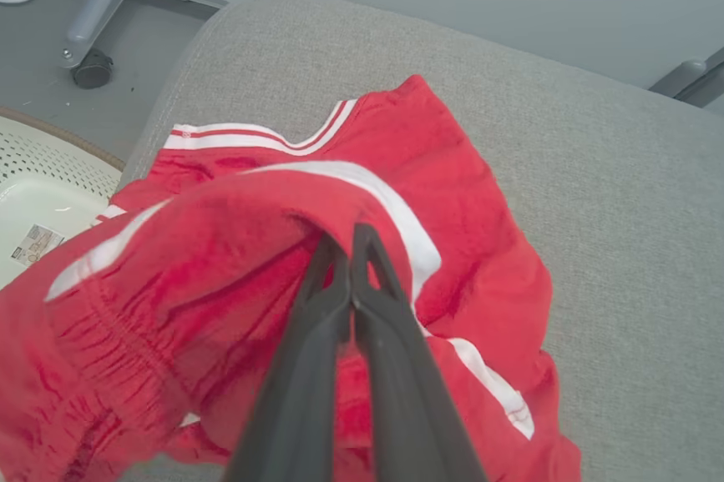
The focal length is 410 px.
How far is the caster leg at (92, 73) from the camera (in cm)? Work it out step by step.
Actual size: about 7.2 cm
Opposite edges: (78, 87), (109, 57)
Size in the image = sqrt((109 - 78)^2 + (87 - 57)^2) = 43 px
Depth = focal length * actual size / size in the image = 410 * 7.2 / 43 = 68.7 cm
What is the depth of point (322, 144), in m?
0.274
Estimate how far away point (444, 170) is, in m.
0.234
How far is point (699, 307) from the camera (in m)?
0.277
